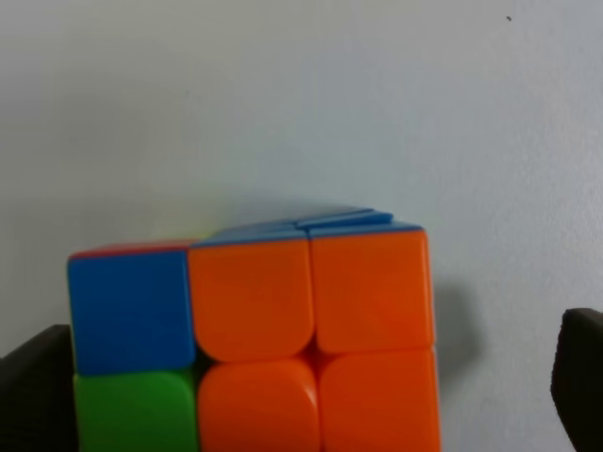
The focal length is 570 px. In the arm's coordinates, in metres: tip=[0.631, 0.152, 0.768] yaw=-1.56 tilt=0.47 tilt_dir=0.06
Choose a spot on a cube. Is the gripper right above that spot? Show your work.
Cube: pixel (311, 321)
Spot straight below the gripper: (321, 360)
Gap right in the image ≈ -0.002 m
Gap up in the image ≈ 0.011 m
Image right, in the arm's axes = (cos(yaw), sin(yaw)) = (cos(-1.56), sin(-1.56)) = (0.011, -1.000)
Image up, in the arm's axes = (-sin(yaw), cos(yaw)) = (1.000, 0.011)
Move = gap right * image right + gap up * image up = -0.002 * (0.011, -1.000) + 0.011 * (1.000, 0.011) = (0.011, 0.002) m
New position = tip + move = (0.631, 0.152) + (0.011, 0.002) = (0.642, 0.154) m
Distance to move = sqrt(0.011^2 + 0.002^2) = 0.011 m
Lined up (within 0.02 m)? 0.011 < 0.02, so yes
